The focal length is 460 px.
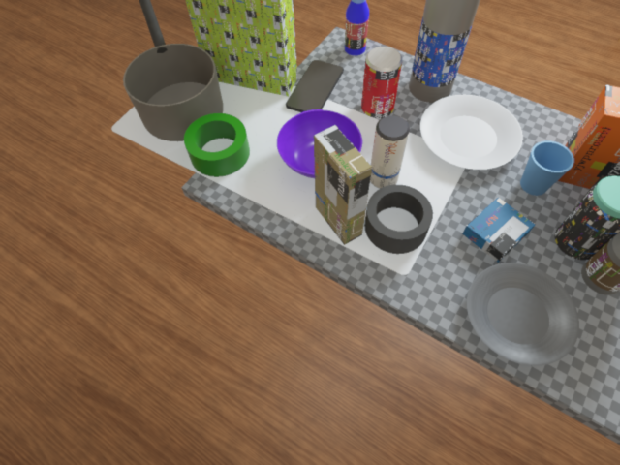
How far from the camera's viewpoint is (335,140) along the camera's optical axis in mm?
636

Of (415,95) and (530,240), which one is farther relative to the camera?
(415,95)

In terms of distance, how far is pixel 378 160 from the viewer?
0.754 meters

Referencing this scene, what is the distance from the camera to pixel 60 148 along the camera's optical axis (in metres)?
1.969

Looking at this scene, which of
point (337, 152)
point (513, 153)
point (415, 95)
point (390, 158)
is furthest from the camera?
point (415, 95)

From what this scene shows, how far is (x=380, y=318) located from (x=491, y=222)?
2.820ft

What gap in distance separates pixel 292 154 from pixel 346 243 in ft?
0.678

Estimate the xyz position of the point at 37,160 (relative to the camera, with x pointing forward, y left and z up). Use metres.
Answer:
(1.939, 1.158, 0.307)

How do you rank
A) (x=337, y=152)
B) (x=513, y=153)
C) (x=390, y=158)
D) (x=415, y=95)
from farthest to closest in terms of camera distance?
1. (x=415, y=95)
2. (x=513, y=153)
3. (x=390, y=158)
4. (x=337, y=152)

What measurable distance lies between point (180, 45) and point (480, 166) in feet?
2.007

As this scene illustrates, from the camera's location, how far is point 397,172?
0.782m

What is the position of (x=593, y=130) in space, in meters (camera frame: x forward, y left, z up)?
(0.706, -0.438, 0.158)

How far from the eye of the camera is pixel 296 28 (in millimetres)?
2348

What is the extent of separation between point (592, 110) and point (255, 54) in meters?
0.595

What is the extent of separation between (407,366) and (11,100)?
2110 millimetres

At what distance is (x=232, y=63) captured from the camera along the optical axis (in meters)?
0.912

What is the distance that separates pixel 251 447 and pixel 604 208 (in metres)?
1.142

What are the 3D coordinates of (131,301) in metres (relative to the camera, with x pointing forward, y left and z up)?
(1.598, 0.626, -0.242)

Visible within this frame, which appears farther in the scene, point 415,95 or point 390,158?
point 415,95

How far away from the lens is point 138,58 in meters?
0.872

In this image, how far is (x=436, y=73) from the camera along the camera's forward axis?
86.1 centimetres

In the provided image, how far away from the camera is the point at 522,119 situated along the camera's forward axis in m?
0.894

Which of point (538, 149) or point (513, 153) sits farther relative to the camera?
point (513, 153)
